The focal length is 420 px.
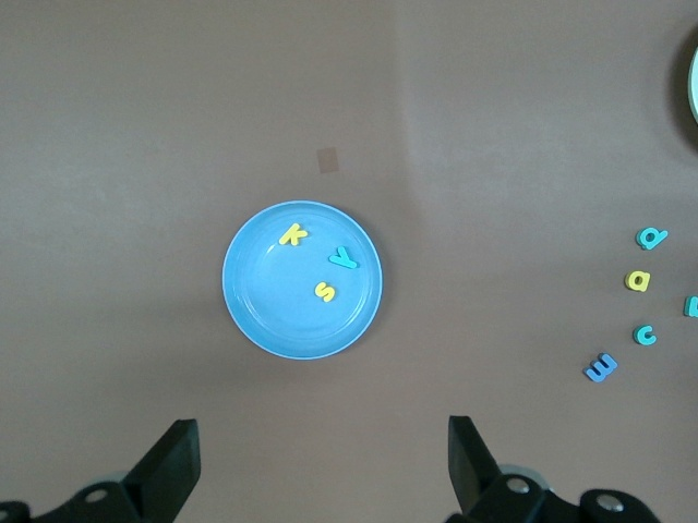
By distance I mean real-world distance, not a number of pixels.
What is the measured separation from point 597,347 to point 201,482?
1.838ft

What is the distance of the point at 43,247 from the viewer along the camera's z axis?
1.809ft

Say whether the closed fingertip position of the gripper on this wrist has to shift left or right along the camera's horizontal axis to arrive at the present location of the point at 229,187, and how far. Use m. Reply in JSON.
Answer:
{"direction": "left", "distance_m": 0.146}

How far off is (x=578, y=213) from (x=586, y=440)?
0.301 meters

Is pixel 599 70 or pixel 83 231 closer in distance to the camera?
pixel 599 70

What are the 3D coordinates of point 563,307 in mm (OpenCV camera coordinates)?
(270, 53, 538)

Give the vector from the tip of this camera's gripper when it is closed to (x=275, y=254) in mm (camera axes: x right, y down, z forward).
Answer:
(-87, -77, 371)

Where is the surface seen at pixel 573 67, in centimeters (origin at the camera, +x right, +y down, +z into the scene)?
(26.9, -24.3, 51.0)

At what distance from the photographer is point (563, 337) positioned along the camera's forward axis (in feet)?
1.779

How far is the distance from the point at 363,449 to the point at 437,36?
537 mm

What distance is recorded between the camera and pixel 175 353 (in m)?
0.560

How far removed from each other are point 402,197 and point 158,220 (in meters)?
0.315

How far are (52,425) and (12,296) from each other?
184 mm

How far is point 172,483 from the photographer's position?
12.8cm

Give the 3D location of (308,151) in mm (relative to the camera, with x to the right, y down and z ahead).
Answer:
(-55, -143, 529)

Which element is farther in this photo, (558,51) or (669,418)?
(669,418)

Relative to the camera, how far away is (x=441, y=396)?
21.86 inches

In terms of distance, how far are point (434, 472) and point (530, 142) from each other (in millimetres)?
448

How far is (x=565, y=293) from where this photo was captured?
53.7 centimetres

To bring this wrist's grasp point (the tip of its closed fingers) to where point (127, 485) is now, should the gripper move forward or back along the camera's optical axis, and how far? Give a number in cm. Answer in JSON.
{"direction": "back", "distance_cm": 5.1}

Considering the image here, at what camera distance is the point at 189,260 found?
547mm

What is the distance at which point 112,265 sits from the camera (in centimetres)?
55.1

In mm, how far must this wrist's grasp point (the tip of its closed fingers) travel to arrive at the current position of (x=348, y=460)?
451

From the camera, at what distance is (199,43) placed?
52.0 cm
